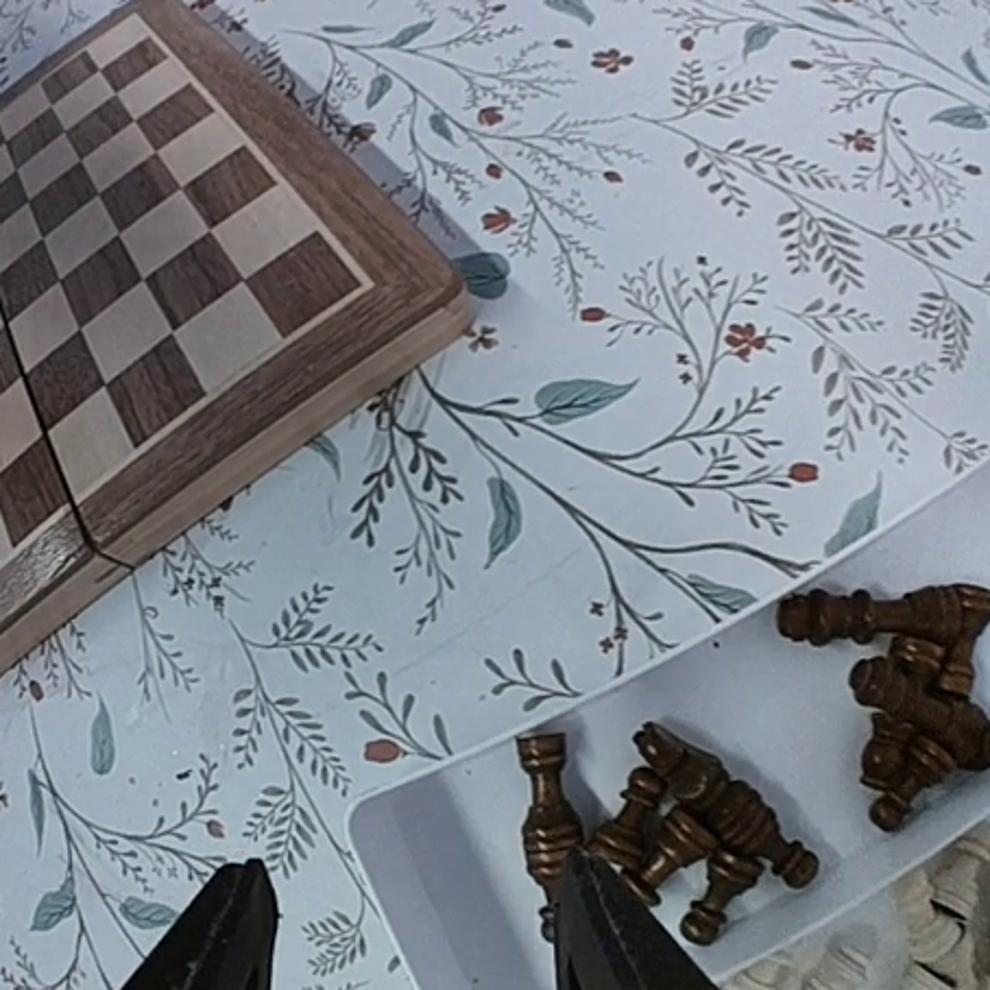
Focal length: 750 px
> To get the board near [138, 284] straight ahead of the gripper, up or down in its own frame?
Up.
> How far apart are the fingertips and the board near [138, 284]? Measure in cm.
22.8 centimetres.
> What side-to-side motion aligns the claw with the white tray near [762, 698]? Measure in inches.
Right: 3.9 inches.
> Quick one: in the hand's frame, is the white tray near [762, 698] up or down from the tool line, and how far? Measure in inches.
Down: 1.5 inches.
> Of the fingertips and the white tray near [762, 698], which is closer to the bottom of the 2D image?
The fingertips.
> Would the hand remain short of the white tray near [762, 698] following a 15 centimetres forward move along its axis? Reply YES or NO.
NO.
